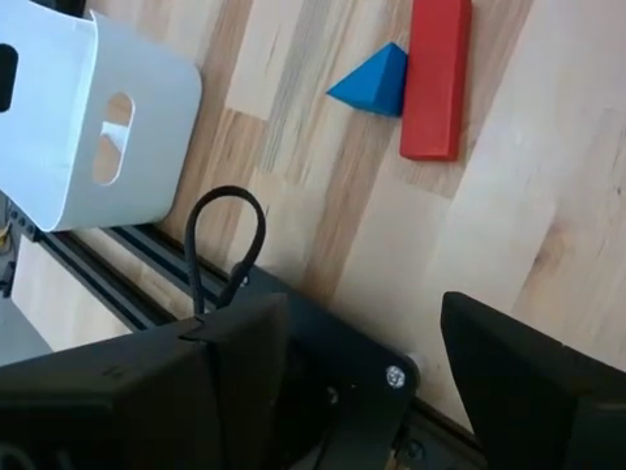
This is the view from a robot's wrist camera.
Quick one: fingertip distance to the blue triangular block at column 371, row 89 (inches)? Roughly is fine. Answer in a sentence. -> The blue triangular block at column 371, row 89 sits 5 inches from the gripper's fingertips.
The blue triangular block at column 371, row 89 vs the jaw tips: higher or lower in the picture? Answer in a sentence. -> The blue triangular block at column 371, row 89 is higher in the picture.
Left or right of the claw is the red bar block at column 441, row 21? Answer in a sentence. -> In the photo, the red bar block at column 441, row 21 is found to the right of the gripper.
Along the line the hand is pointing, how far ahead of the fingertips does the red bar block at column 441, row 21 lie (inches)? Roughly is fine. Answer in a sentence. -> The fingertips would come level with the red bar block at column 441, row 21 after a forward move of 5 inches.
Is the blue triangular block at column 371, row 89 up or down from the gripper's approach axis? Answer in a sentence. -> To aim directly at the blue triangular block at column 371, row 89, the end effector must shift, in its own frame, up.
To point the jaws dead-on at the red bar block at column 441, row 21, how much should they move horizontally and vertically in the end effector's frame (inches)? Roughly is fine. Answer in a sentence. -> To center the red bar block at column 441, row 21 on the tool axis, the gripper moves 2 inches to the right and 3 inches up.
